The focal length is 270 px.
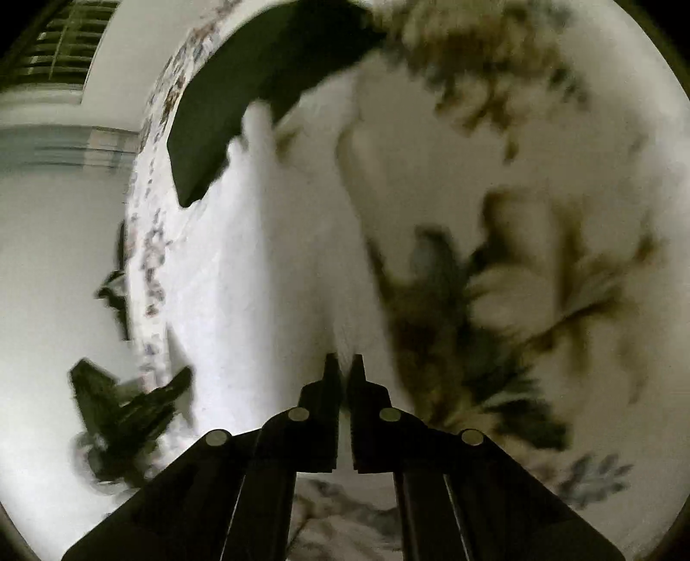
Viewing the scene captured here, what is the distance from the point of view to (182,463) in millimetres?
52

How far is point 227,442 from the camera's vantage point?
0.063 m

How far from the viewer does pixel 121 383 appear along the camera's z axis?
118.3cm

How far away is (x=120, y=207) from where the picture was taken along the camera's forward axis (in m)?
1.334

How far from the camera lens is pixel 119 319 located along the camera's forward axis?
3.947ft

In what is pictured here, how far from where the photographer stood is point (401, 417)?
7.6 centimetres

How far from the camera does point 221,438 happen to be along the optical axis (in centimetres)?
6.3

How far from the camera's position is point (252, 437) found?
0.069 meters

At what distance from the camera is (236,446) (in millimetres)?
65
